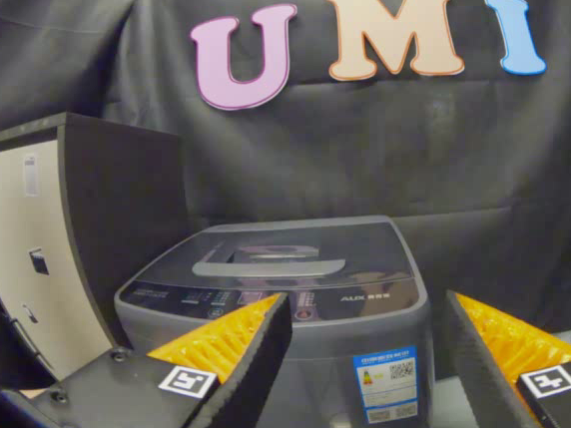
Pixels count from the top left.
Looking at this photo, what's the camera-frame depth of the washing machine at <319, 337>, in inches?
Roughly 11.1 inches.
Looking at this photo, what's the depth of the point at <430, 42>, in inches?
Roughly 24.2 inches.
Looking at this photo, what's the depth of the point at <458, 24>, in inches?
Roughly 23.5 inches.
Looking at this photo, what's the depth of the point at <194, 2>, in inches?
Roughly 28.9 inches.
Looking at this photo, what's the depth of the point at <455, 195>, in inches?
Roughly 26.4 inches.
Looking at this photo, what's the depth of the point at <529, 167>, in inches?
Roughly 24.1 inches.
